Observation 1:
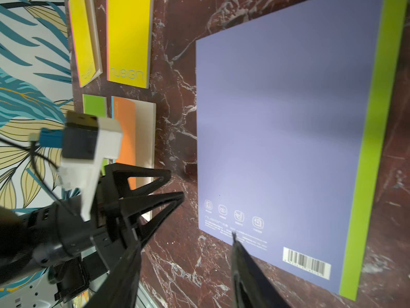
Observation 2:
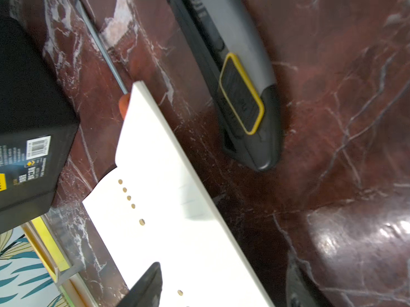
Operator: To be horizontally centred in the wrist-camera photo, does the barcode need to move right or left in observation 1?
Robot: Left
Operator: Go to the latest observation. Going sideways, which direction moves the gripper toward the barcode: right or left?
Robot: Left
